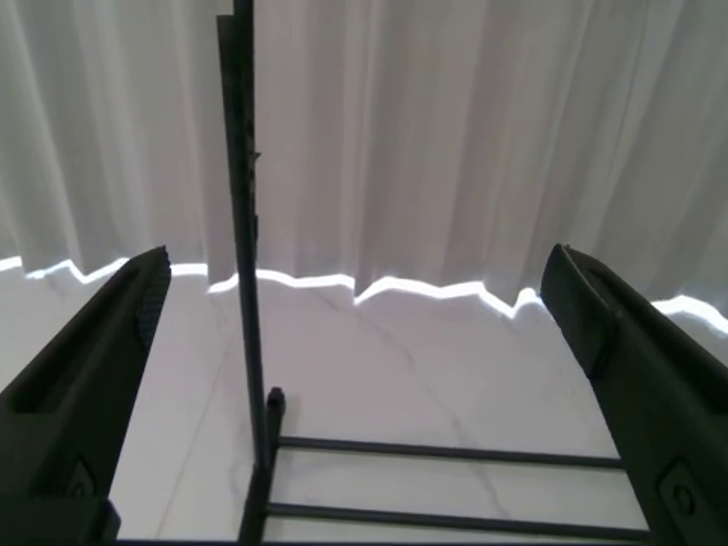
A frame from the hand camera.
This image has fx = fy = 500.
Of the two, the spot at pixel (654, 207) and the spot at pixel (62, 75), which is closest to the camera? The closer one is the spot at pixel (62, 75).
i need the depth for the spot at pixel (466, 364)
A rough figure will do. About 121 centimeters.
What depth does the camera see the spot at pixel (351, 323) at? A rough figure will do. About 130 centimeters.
